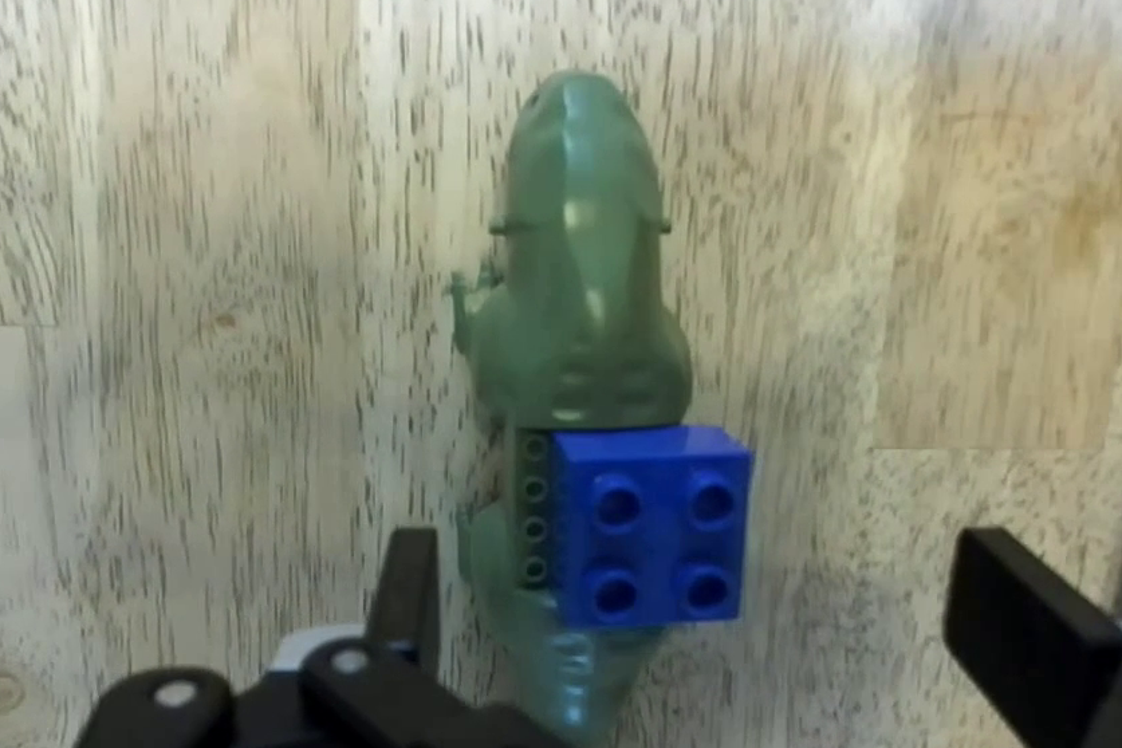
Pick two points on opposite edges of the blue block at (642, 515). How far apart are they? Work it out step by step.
Real size ≈ 3.5 cm
Edges: (642, 429), (642, 626)
Size in pixels = 626 − 429 = 197 px
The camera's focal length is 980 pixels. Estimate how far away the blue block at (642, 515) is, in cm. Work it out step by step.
Depth = focal length × real size / size in pixels = 980 × 3.5 / 197 = 17.4 cm
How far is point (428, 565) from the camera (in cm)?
14.2
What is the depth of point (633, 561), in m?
0.17
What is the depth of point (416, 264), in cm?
22.5
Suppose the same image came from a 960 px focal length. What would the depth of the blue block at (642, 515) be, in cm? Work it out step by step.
Depth = focal length × real size / size in pixels = 960 × 3.5 / 197 = 17.1 cm
